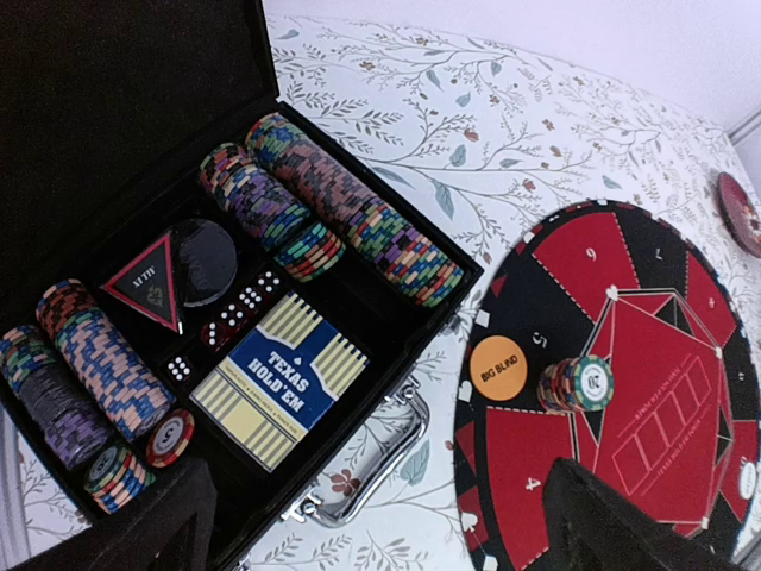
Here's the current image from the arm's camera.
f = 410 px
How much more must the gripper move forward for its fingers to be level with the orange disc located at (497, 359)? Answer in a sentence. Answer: Counting only the direction the gripper points, the orange disc located at (497, 359) is ahead of the jaw tips by 0.174 metres.
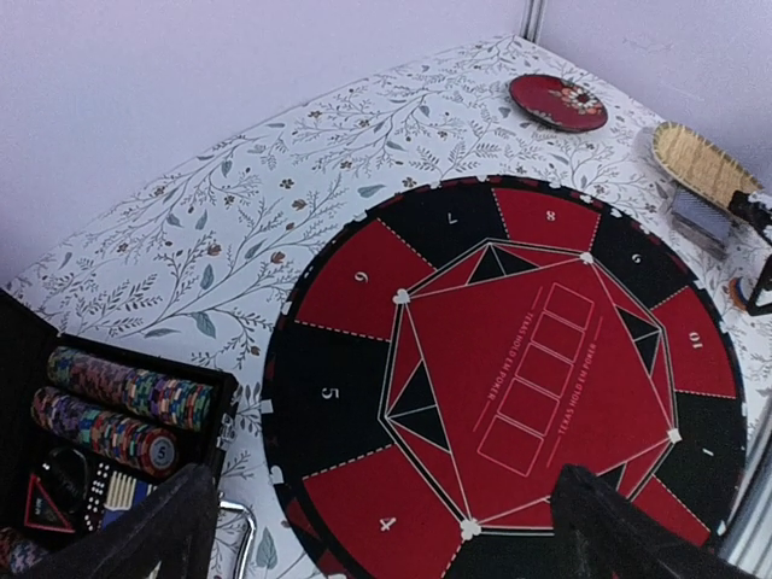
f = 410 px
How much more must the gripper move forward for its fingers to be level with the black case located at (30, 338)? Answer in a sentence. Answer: Counting only the direction the gripper points, the black case located at (30, 338) is ahead of the jaw tips by 0.179 metres.
